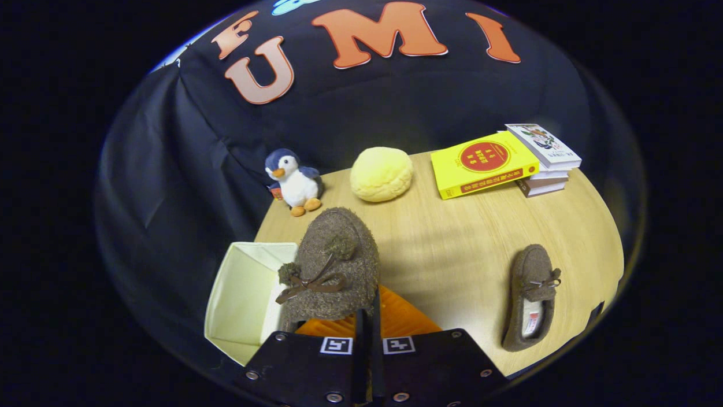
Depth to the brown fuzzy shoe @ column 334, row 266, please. That's 0.120 meters.
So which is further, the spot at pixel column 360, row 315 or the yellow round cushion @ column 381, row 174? I'd go with the yellow round cushion @ column 381, row 174.
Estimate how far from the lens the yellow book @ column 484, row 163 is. 0.385 meters or so.
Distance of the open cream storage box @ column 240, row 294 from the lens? Its depth is about 0.290 meters.
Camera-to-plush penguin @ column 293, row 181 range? It's roughly 0.533 meters from the lens.
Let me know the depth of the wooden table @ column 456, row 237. Estimated at 0.357 meters.
